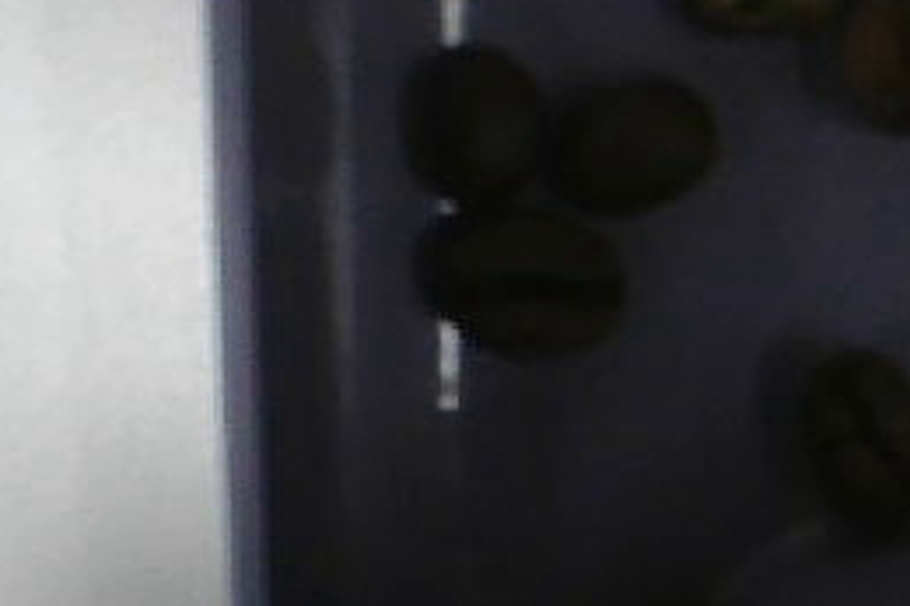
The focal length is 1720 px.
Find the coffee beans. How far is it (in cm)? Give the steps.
Pixel: (642, 148)
Edge pixels: (554, 148), (715, 148)
Apparent size = 715 - 554 = 161 px
Real size: about 1.2 cm
Depth = focal length * real size / apparent size = 1720 * 1.2 / 161 = 12.8 cm
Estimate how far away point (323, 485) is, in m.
0.132
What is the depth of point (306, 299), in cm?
12.9
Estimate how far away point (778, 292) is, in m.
0.130
